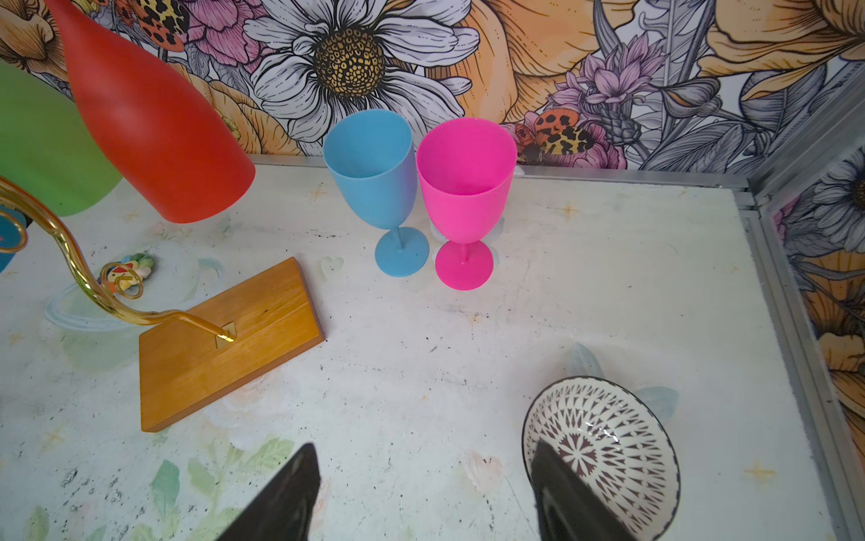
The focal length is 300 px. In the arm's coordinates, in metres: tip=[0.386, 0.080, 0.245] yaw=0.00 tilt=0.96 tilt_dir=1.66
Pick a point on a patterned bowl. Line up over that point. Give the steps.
Patterned bowl: pixel (596, 423)
Going straight down, the gripper lands at: (451, 457)
Offset right in the image ≈ 0.137 m
Offset up in the image ≈ 0.025 m
Image right, in the arm's axes = (cos(yaw), sin(yaw)) = (cos(0.00), sin(0.00)) = (1.000, 0.000)
Image up, in the arm's axes = (-sin(yaw), cos(yaw)) = (0.000, 1.000)
Move = offset right × image right + offset up × image up = 0.137 × (1.000, 0.000) + 0.025 × (0.000, 1.000) = (0.137, 0.025) m
Goal = tip + move = (0.386, 0.080) + (0.137, 0.025) = (0.523, 0.105) m
Length of the move = √(0.137² + 0.025²) = 0.139 m
Lined up to begin with (within 0.02 m)? 0.139 ≥ 0.02, so no
